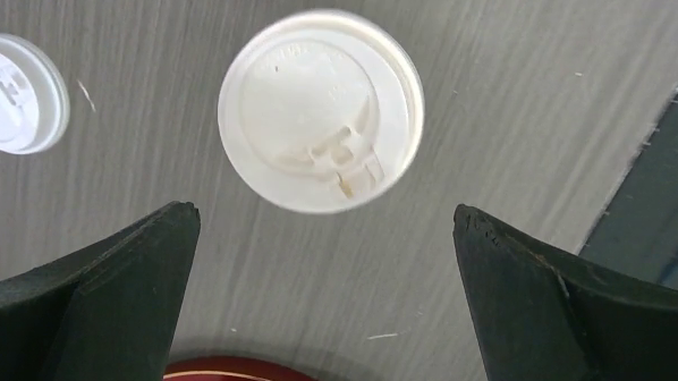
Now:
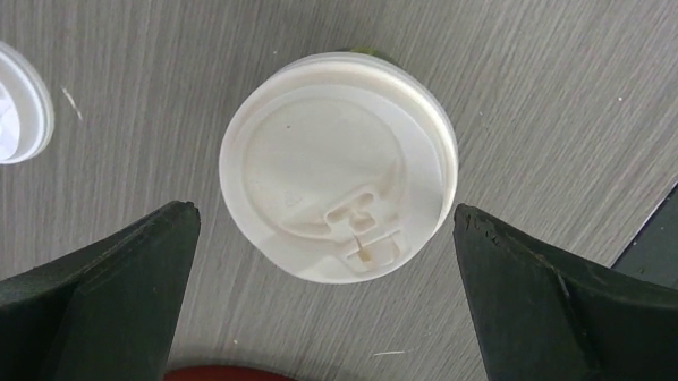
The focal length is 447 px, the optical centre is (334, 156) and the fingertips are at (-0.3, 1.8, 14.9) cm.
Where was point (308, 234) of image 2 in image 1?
[296, 168]
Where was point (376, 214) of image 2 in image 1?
[354, 148]
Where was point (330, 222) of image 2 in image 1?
[314, 157]
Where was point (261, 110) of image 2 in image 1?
[254, 55]
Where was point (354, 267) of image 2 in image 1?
[336, 196]
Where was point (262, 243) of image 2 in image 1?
[257, 178]
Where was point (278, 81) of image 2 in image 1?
[269, 31]
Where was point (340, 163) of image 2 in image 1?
[321, 101]
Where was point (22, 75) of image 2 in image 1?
[43, 69]
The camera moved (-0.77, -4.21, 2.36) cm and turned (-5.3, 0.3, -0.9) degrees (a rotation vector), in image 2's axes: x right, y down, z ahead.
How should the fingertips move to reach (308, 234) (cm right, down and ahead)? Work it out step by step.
Same point in image 1: (296, 168)
Lens distortion: small
Without the rotation = (296, 168) rotated by (5.3, -0.3, 0.9) degrees = (294, 126)
Parallax in y = 126 - 234 = -108 px
Pixels from centre = 126 - 156 = -30 px
Depth = (focal length * move down - pixels from centre * move ahead) / parallax = (447 * (-4.21) - (-30) * 2.36) / (-108) = (-1881.87 - (-70.8)) / (-108) = -1811.07 / (-108) = 16.8 cm
Right of the camera = (x - centre x) * depth / focal length = (308 - 334) * 16.8 / 447 = -1.0 cm
Down from the camera = (y - centre y) * depth / focal length = (234 - 156) * 16.8 / 447 = 2.9 cm
From the fingertips = (right, down, depth) - fingertips = (-1.0, 2.9, 16.8) - (-0.3, 1.8, 14.9) = (-0.7, 1.1, 1.9) cm
Between the fingers? no
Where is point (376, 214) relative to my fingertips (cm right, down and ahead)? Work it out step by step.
Same point in image 1: (354, 148)
Lens distortion: small
Without the rotation = (354, 148) rotated by (5.3, -0.3, 0.9) degrees = (352, 107)
Parallax in y = 107 - 214 = -107 px
Pixels from centre = 107 - 156 = -49 px
Depth = (focal length * move down - pixels from centre * move ahead) / parallax = (447 * (-4.21) - (-49) * 2.36) / (-107) = (-1881.87 - (-115.64)) / (-107) = -1766.23 / (-107) = 16.5 cm
Right of the camera = (x - centre x) * depth / focal length = (376 - 334) * 16.5 / 447 = 1.6 cm
Down from the camera = (y - centre y) * depth / focal length = (214 - 156) * 16.5 / 447 = 2.1 cm
From the fingertips = (right, down, depth) - fingertips = (1.6, 2.1, 16.5) - (-0.3, 1.8, 14.9) = (1.9, 0.3, 1.6) cm
Between the fingers? maybe
